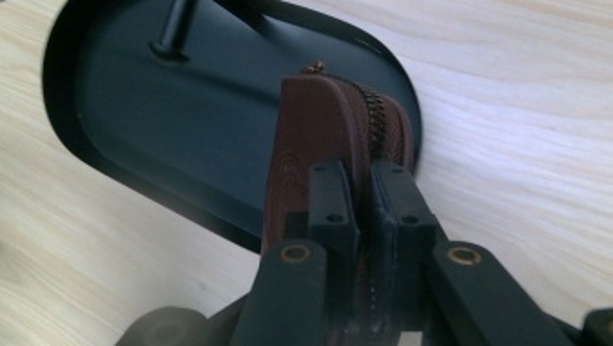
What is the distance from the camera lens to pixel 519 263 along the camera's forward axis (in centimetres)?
22.3

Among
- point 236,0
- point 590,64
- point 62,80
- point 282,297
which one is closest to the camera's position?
point 282,297

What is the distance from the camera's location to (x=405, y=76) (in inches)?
9.48

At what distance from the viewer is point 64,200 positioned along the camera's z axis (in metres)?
0.336

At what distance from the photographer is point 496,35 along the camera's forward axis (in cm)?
23.0

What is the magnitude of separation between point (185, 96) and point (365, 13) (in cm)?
14.4

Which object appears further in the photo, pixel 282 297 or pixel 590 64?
pixel 590 64

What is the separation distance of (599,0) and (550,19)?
2.6cm

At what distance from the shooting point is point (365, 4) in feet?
0.846

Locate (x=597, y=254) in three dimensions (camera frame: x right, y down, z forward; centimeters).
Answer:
(16.0, 4.5, 21.0)

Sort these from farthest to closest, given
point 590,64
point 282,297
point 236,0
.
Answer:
1. point 236,0
2. point 590,64
3. point 282,297

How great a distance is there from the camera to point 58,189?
33.9 cm

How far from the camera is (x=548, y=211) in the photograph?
21.9 centimetres

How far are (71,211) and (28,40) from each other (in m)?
0.161

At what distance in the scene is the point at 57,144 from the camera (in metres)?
0.342

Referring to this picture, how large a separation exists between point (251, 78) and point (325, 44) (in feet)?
0.191

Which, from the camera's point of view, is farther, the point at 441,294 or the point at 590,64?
the point at 590,64

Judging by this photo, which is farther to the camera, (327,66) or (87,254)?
(87,254)

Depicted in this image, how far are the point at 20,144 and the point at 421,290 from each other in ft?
1.291

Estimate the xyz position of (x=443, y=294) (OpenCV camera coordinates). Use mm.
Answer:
(23, 20, 66)

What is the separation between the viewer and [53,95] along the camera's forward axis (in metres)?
0.314

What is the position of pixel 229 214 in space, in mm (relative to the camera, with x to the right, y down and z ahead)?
(-54, 30, 283)

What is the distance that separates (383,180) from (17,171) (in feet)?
1.234
